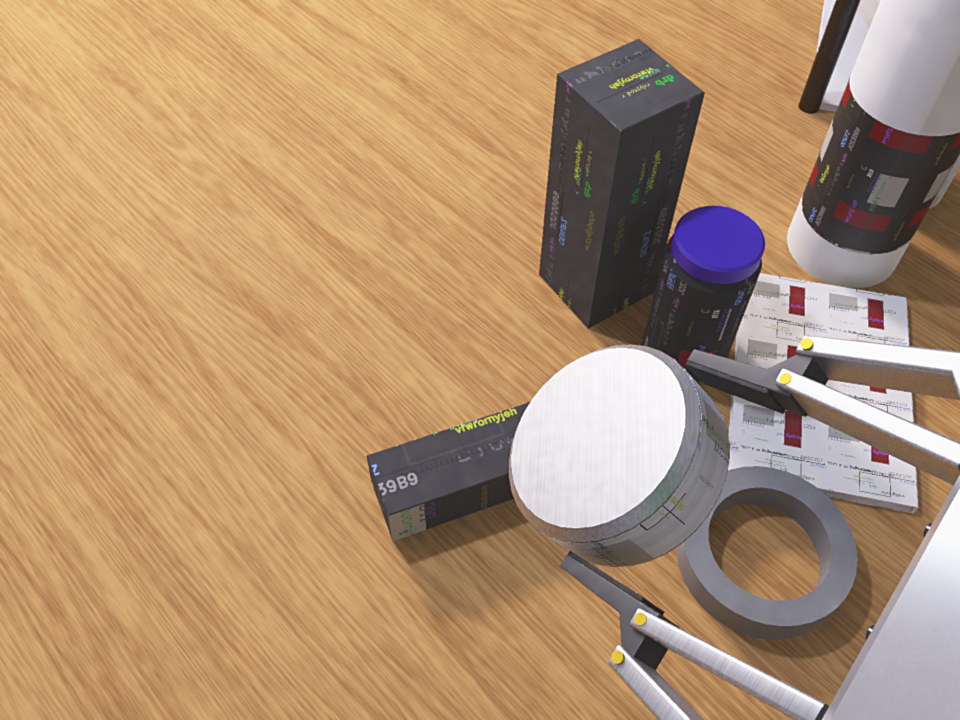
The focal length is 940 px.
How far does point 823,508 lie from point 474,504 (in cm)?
22.4

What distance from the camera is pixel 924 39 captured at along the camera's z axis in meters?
0.561

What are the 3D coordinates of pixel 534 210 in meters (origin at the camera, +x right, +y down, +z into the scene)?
(0.045, -0.125, 0.781)

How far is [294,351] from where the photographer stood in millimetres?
696

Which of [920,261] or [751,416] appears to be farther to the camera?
[920,261]

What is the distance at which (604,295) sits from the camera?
68.6 cm

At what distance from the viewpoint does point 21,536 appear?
60.9 cm

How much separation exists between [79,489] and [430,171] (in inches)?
15.01

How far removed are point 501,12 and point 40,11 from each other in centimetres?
46.0

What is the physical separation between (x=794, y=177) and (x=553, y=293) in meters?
0.250

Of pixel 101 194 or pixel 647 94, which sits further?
pixel 101 194

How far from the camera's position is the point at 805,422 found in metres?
0.653

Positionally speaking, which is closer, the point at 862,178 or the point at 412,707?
the point at 412,707

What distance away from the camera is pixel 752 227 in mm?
599

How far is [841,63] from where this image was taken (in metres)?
0.884

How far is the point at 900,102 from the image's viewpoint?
0.598 meters

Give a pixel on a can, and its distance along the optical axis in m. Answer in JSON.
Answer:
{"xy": [619, 456], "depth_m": 0.350}

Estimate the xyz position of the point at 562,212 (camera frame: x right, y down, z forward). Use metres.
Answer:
(0.058, -0.104, 0.659)
